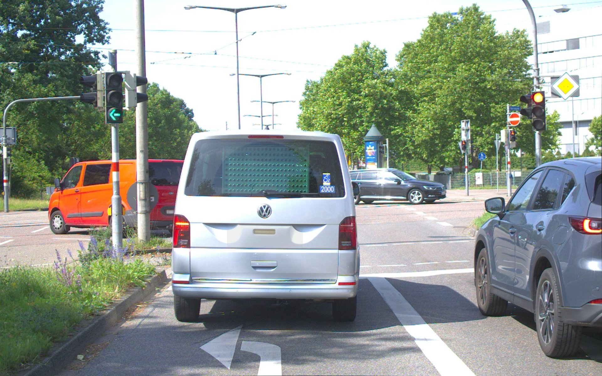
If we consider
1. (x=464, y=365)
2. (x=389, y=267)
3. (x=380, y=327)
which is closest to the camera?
(x=464, y=365)

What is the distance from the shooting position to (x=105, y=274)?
13019mm

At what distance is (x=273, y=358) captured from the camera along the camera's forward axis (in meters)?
8.82

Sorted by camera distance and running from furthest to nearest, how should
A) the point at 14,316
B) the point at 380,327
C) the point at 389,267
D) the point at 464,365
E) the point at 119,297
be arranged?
the point at 389,267, the point at 119,297, the point at 380,327, the point at 14,316, the point at 464,365

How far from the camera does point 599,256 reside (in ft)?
26.6

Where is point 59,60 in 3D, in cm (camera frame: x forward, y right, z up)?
(7296, -1624, 836)

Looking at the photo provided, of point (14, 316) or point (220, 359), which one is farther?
point (14, 316)

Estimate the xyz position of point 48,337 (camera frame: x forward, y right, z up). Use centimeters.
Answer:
(841, -196, -119)

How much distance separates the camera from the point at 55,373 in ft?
25.3

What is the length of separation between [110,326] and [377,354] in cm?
269

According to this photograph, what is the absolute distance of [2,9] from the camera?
66.6 m

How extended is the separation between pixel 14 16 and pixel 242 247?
2382 inches

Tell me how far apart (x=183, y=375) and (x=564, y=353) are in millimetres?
3013

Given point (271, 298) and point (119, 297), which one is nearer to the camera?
point (271, 298)

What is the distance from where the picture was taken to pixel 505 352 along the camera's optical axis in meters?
9.23

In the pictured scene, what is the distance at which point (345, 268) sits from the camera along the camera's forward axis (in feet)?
32.6

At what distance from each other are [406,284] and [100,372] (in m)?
7.22

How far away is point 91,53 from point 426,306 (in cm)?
6152

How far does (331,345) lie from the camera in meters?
9.60

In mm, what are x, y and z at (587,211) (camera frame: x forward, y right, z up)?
(8526, 2291, -214)

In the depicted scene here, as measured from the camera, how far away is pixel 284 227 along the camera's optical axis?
9898mm

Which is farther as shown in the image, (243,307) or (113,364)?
(243,307)

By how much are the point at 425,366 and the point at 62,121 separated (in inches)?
2348
